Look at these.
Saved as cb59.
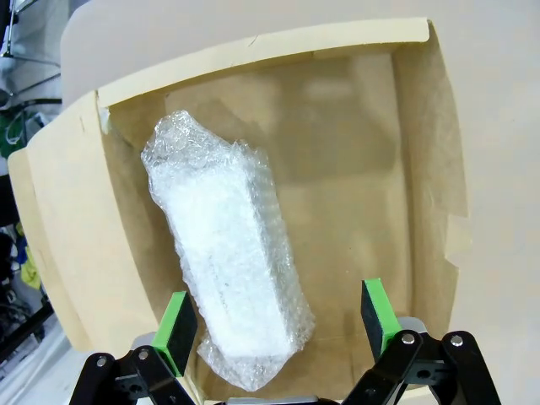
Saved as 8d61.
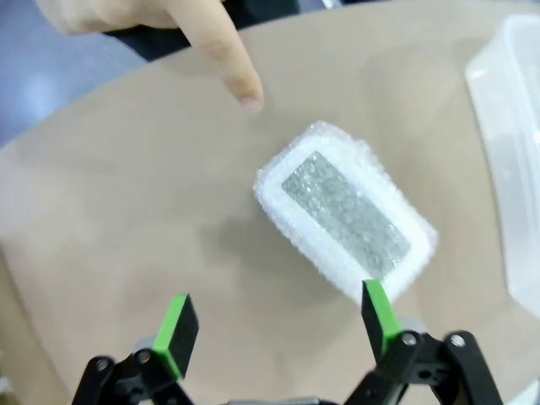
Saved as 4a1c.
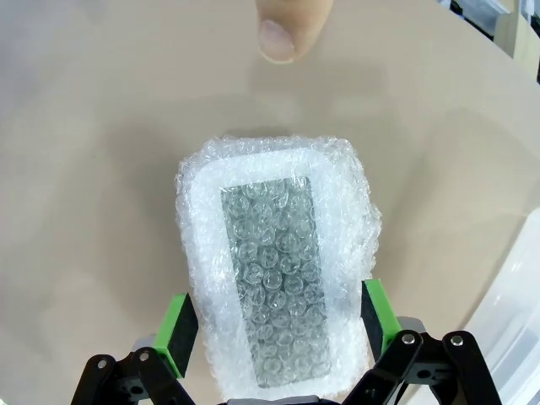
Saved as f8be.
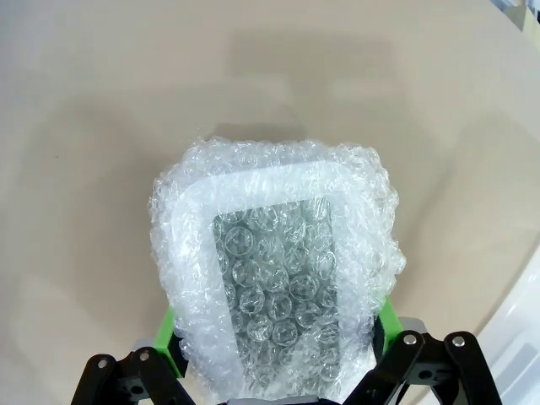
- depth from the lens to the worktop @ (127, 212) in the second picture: 28.0 cm.
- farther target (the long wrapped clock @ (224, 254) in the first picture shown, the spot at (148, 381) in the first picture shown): The long wrapped clock @ (224, 254) in the first picture shown.
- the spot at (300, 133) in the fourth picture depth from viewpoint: 14.0 cm.
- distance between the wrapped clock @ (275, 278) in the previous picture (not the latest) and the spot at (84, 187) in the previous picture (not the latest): 14.0 cm.
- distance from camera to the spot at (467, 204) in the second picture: 28.7 cm.
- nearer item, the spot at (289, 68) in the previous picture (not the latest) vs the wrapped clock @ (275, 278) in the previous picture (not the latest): The wrapped clock @ (275, 278) in the previous picture (not the latest).
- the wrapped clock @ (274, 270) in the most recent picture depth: 10.1 cm.
